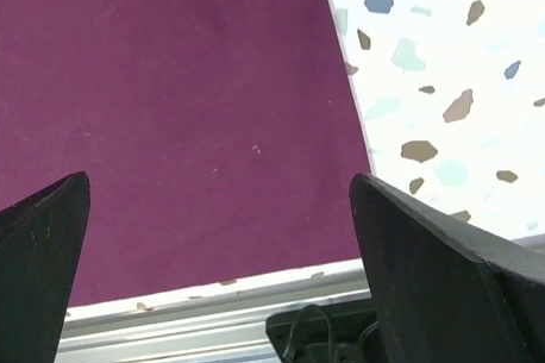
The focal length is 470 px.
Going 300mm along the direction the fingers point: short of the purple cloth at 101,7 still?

Nope

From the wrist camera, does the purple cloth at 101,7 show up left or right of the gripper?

Left

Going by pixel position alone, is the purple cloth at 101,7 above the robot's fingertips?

Yep

